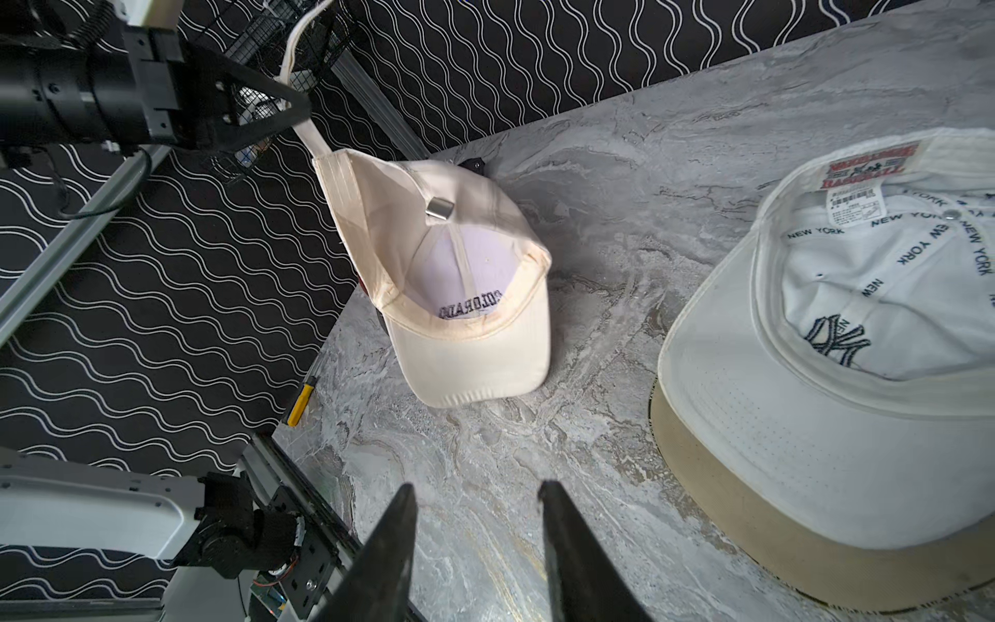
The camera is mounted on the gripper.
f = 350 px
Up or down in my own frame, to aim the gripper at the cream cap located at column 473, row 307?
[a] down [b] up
a
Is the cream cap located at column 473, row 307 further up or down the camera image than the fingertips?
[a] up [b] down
a
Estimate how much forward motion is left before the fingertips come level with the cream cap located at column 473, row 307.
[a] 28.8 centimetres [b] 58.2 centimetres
a
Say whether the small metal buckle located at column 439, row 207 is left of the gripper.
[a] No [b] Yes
b
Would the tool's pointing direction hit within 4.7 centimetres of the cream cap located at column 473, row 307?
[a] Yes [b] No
b
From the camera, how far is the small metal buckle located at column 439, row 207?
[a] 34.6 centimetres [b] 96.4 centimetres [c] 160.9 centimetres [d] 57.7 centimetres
a
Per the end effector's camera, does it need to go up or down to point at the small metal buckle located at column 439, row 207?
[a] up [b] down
a
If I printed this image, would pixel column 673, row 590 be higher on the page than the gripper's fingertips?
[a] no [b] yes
a
